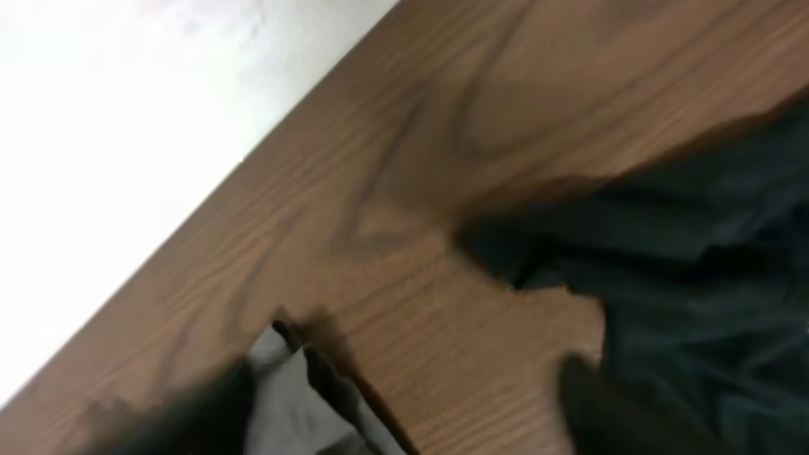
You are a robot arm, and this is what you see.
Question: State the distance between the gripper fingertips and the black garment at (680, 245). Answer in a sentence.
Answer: I'd put it at 15.9 centimetres.

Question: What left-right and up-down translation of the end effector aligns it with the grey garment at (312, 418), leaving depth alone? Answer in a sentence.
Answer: Move 5.0 centimetres to the left and 11.0 centimetres down.

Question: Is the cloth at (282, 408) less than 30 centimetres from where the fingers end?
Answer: Yes.

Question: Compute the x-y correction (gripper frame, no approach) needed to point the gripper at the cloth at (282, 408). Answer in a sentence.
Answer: To line the gripper up with the cloth at (282, 408) in its own frame, it should move 6.7 centimetres to the left and 10.9 centimetres down.

